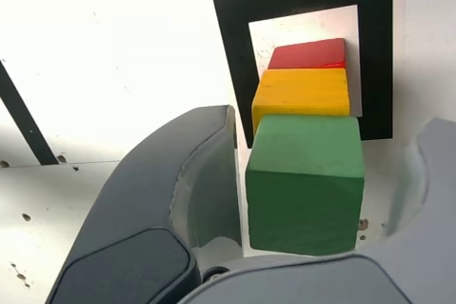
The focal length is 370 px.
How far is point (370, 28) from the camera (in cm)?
20.7
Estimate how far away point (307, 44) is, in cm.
21.6
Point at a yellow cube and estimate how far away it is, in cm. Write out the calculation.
Pixel: (295, 91)
Edge pixels: (252, 102), (347, 91)
Size in the image = √((347 - 252)² + (102 - 91)²) = 96 px
Actual size ≈ 4.0 cm
Depth = focal length × actual size / size in the image = 370 × 4.0 / 96 = 15.4 cm
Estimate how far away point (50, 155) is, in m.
0.317
